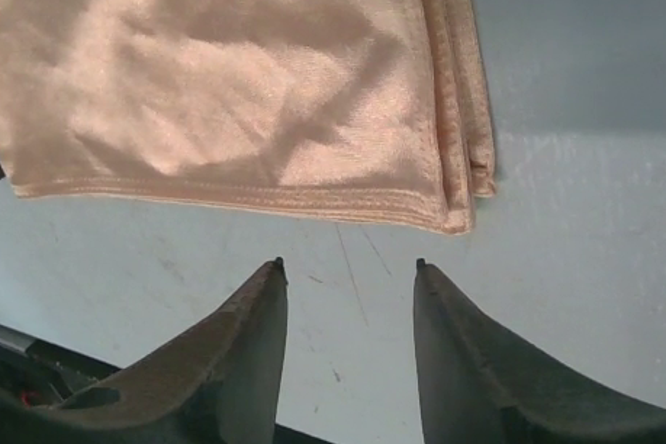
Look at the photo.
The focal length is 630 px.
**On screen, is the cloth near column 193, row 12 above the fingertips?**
Yes.

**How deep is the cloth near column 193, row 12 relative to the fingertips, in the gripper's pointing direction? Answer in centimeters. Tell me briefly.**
9 cm from the fingertips.

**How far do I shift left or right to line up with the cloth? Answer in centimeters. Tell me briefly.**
Should be 5 cm left.

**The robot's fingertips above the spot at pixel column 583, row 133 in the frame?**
No.

